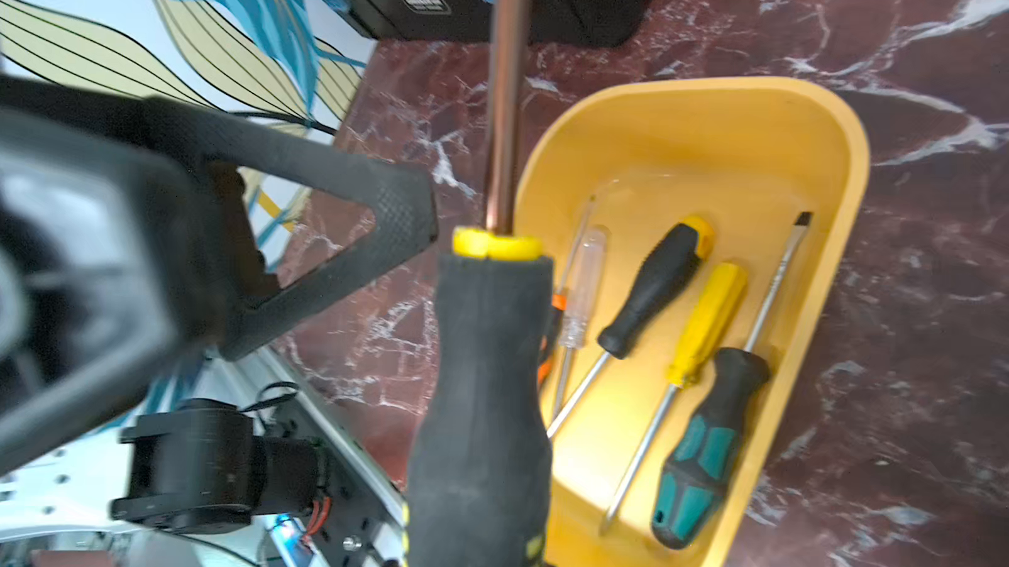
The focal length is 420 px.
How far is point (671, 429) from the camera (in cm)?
24.5
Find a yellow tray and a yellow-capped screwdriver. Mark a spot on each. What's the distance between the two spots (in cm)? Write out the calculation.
Yellow tray: at (745, 152), depth ~ 23.3 cm
Yellow-capped screwdriver: at (711, 314), depth ~ 23.0 cm
Offset in the image plane ~ 8.6 cm
Depth offset = 23.3 - 23.0 = 0.3 cm
Straight-line distance = sqrt(offset in the image plane**2 + depth offset**2) = sqrt(8.6**2 + 0.3**2) = 8.6 cm
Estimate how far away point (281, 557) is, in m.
0.42
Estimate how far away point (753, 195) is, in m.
0.24
